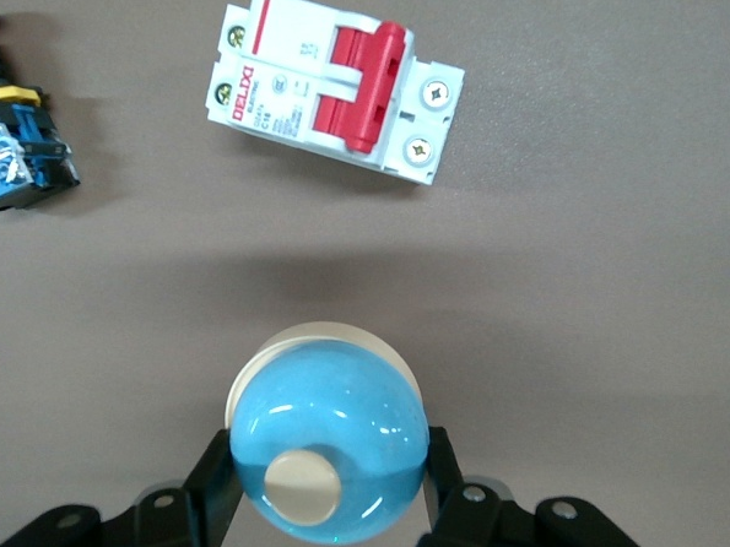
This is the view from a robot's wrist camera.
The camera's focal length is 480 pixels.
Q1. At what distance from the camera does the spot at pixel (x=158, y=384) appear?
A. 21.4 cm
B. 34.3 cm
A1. A

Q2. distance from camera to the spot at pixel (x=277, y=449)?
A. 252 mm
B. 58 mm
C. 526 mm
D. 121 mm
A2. D

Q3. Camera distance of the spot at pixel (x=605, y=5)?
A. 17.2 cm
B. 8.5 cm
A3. A

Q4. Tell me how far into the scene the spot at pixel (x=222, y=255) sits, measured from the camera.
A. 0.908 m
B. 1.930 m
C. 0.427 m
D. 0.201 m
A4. D

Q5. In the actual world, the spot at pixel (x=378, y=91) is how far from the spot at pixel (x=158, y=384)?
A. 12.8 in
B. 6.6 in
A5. B

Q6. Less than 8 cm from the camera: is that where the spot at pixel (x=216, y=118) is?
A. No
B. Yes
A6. A

